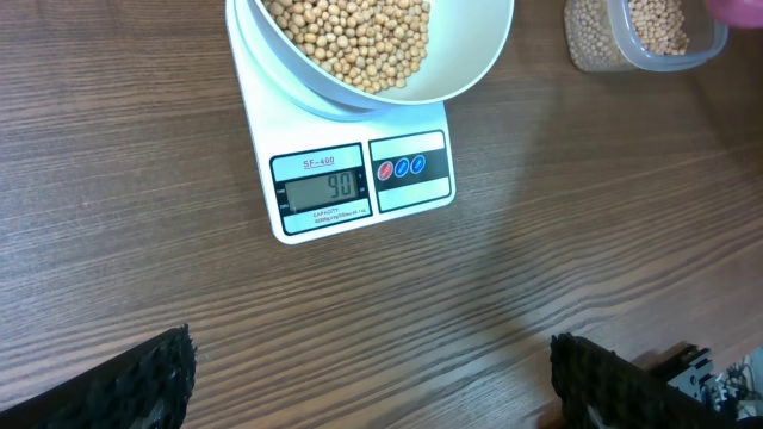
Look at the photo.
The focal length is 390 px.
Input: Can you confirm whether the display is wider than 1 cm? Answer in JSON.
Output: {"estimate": true}
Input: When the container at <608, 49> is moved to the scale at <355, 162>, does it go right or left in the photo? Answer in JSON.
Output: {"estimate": "left"}
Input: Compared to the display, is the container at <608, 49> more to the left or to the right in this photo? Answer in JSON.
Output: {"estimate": "right"}
